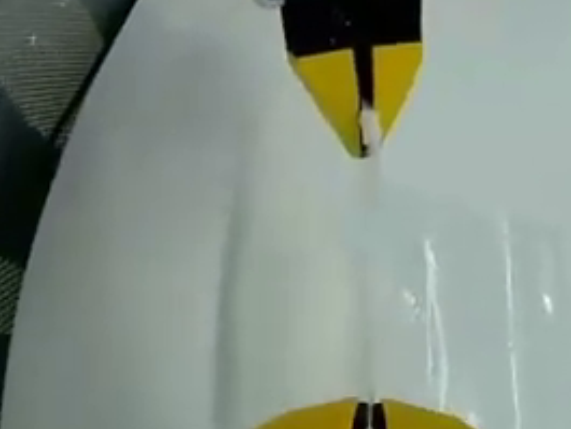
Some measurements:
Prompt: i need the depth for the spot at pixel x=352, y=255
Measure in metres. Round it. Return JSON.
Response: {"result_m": 0.25}

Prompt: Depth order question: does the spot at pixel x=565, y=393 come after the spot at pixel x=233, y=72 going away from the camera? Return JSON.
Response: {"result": false}

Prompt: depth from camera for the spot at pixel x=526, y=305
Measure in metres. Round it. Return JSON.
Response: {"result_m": 0.25}

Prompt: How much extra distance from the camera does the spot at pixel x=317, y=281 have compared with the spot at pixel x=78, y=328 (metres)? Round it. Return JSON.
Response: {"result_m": 0.04}

